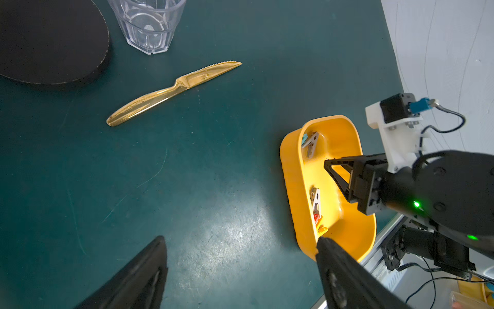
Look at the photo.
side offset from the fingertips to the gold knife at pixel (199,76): 7 cm to the left
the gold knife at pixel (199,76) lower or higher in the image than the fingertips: higher
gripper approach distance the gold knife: 23 cm
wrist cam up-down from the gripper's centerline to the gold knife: 6 cm up
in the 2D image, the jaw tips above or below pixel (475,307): above
